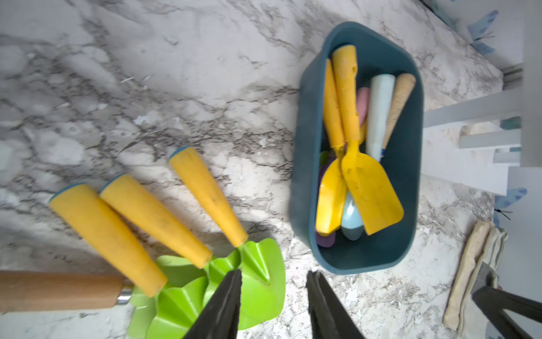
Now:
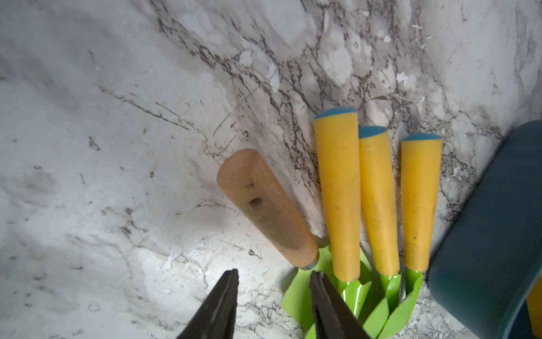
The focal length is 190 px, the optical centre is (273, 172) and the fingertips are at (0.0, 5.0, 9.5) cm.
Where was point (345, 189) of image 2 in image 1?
[95, 241]
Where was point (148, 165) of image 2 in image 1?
out of view
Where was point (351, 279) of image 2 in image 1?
[156, 291]
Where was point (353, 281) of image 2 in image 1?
[161, 290]
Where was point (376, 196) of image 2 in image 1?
[143, 223]
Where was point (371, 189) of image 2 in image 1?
[135, 221]
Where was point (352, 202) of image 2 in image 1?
[108, 246]
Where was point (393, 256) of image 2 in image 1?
[196, 251]
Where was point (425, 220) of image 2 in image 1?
[218, 208]
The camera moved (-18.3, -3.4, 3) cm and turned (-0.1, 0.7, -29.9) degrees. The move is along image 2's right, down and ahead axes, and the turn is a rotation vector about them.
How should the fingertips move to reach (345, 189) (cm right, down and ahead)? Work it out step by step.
Same point in image 1: (95, 241)
Lens distortion: small
Corrected for the turn = (95, 241) rotated by (0.1, -0.7, 29.9) degrees = (80, 142)
Shift in x = 80 - 345 = -265 px
Pixels from centre = 80 - 273 = -193 px
Depth = (focal length * move right - pixels from centre * move ahead) / shift = (190 * (-18.3) - (-193) * 3) / (-265) = (-3477 - (-579)) / (-265) = -2898 / (-265) = 10.9 cm
Right of the camera = (x - centre x) * depth / focal length = (345 - 273) * 10.9 / 190 = 4.1 cm
Down from the camera = (y - centre y) * depth / focal length = (189 - 172) * 10.9 / 190 = 1.0 cm
From the fingertips = (right, down, depth) - fingertips = (4.1, 1.0, 10.9) - (0.0, 5.0, 9.5) = (4.1, -4.0, 1.4) cm
Would closing now pinch that exact spot? no
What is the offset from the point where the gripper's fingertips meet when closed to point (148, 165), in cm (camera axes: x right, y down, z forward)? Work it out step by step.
Same point in image 1: out of view, so can't triangulate
Depth ~ 9.7 cm
Right of the camera = (x - centre x) * depth / focal length = (148 - 273) * 9.7 / 190 = -6.4 cm
Down from the camera = (y - centre y) * depth / focal length = (165 - 172) * 9.7 / 190 = -0.4 cm
From the fingertips = (right, down, depth) - fingertips = (-6.4, -0.4, 9.7) - (0.0, 5.0, 9.5) = (-6.4, -5.4, 0.2) cm
Would closing now pinch that exact spot? no
